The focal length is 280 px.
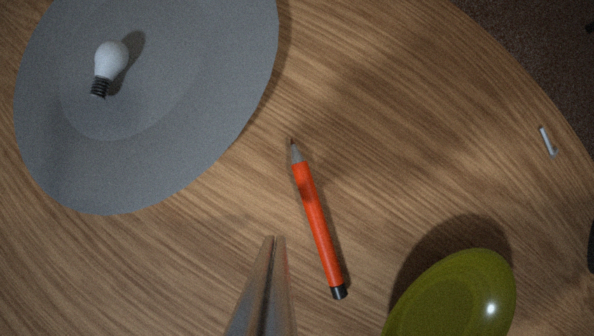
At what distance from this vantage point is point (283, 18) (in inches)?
6.93

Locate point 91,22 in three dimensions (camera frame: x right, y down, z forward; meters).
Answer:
(-0.169, -0.120, 0.161)

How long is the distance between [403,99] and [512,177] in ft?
0.393

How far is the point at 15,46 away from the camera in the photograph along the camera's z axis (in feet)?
0.511

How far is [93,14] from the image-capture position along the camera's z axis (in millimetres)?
161

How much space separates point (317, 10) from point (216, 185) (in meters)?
0.143

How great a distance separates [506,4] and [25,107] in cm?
208.3

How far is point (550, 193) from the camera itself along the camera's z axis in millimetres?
186

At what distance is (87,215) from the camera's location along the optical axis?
0.154 meters

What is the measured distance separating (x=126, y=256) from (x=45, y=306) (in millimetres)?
118

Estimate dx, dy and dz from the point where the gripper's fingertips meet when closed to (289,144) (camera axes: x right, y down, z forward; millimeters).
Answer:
(6, -49, 39)

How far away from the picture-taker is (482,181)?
0.587 ft

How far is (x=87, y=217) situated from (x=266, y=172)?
0.135m

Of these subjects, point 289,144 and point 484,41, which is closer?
point 289,144

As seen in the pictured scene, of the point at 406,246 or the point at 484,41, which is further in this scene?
the point at 484,41

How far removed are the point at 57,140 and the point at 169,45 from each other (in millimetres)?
110

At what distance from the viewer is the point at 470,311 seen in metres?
0.167

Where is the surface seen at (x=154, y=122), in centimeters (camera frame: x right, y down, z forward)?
(-9.2, -3.0, 16.0)

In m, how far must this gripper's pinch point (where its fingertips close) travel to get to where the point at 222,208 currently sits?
0.049

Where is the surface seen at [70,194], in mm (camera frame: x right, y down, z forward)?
(-150, 18, 139)

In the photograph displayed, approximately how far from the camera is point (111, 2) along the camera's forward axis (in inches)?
6.42

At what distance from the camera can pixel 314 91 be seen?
173mm

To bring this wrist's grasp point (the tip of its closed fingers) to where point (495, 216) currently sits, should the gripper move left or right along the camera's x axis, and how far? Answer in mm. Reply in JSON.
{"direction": "right", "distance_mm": 169}
